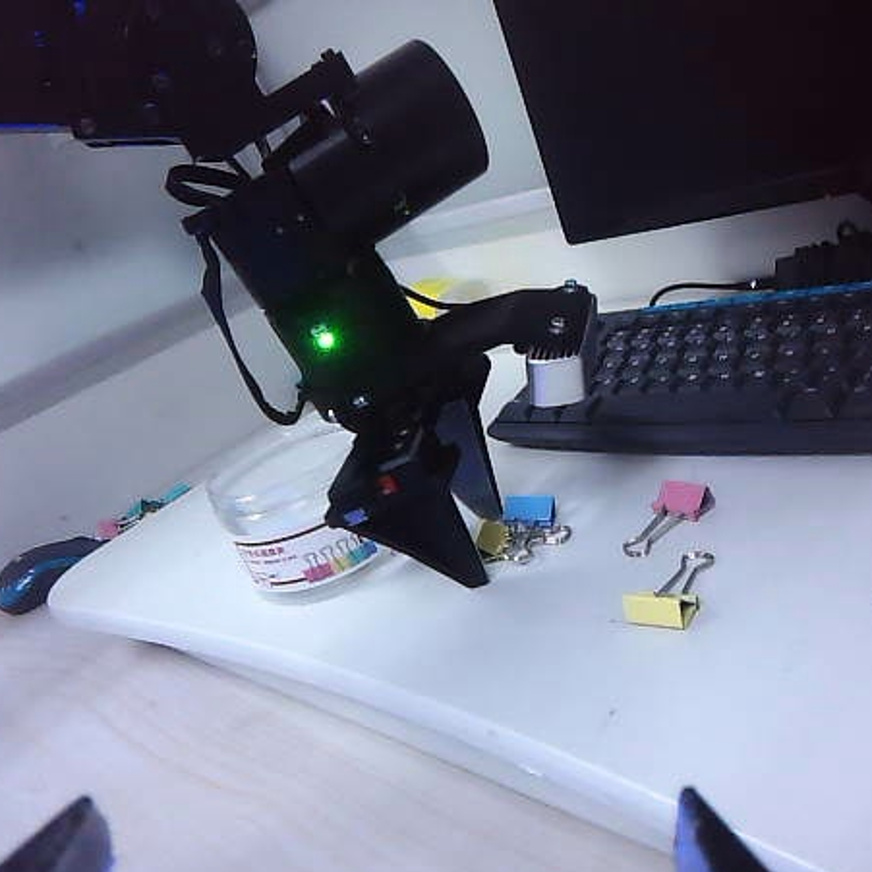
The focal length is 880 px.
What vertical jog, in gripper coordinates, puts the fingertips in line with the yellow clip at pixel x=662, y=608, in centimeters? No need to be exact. 14 centimeters down
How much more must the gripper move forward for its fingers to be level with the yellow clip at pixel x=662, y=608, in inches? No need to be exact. 8 inches
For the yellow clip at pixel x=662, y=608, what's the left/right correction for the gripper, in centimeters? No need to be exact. 8 centimeters to the right
